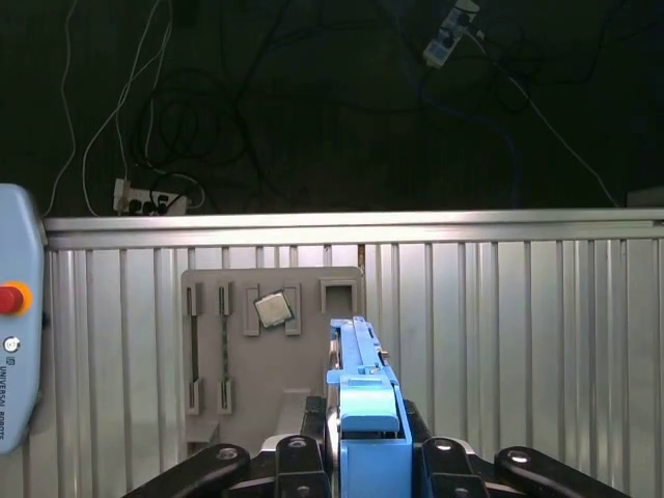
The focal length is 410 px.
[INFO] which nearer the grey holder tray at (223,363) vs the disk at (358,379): The disk
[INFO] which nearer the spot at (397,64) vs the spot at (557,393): The spot at (557,393)
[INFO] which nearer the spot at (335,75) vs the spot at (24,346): The spot at (24,346)
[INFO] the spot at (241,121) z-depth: 4.3 feet
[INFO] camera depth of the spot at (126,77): 4.3 feet
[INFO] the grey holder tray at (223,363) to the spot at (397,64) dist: 3.8 feet
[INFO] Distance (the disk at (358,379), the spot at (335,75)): 4.3 feet
